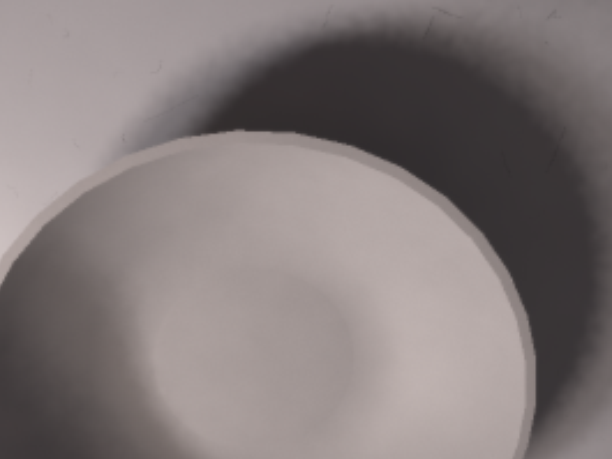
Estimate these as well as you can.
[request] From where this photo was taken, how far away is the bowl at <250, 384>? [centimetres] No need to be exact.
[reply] about 22 cm
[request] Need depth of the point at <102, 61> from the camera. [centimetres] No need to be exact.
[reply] about 20 cm
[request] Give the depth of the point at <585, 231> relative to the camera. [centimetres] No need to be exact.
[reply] about 22 cm
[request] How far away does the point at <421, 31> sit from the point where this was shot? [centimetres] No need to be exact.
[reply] about 20 cm
